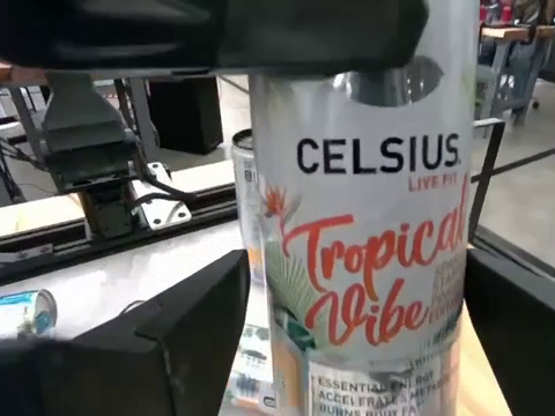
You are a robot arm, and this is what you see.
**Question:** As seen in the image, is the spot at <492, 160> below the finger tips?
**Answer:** No.

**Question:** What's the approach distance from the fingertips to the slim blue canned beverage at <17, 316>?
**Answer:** 14.6 cm forward.

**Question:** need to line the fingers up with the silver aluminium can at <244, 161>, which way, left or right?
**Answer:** Left, as far as I can tell.

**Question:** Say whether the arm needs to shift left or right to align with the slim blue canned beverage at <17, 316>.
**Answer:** Left, as far as I can tell.

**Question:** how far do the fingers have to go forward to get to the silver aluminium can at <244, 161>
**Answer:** 22.7 cm from the fingertips.

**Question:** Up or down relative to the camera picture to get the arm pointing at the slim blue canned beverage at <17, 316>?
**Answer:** Down, in its own frame.

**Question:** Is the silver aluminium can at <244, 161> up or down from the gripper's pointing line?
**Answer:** You'd move down.

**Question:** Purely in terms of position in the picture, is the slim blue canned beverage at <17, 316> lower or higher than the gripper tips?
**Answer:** The slim blue canned beverage at <17, 316> is lower in the picture.

